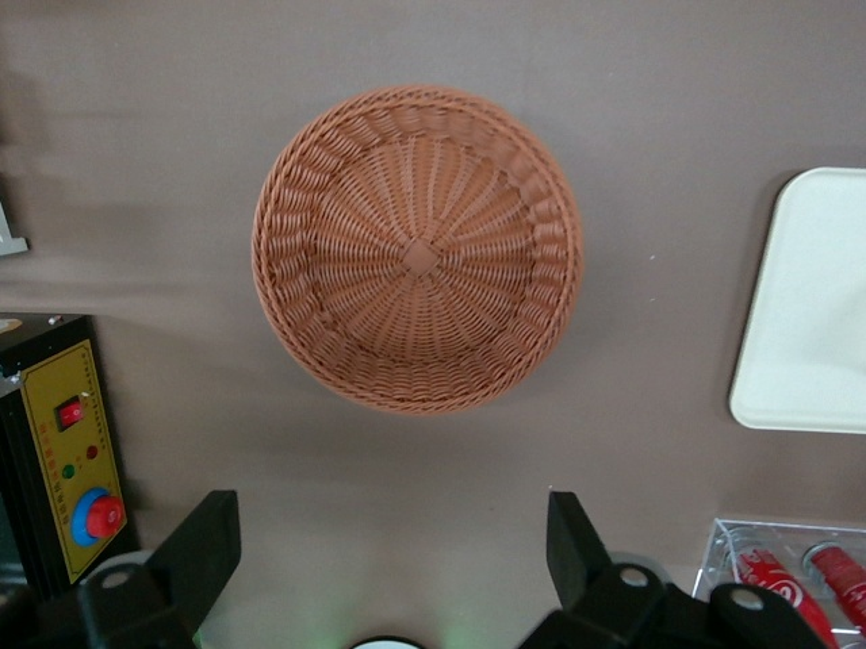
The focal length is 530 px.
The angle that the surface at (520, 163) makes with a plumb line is 30°.
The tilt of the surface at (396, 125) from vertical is 32°.
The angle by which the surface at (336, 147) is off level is 56°.
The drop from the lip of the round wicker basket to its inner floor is 0.045 m.
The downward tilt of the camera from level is 73°.
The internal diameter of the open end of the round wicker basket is 0.273 m.
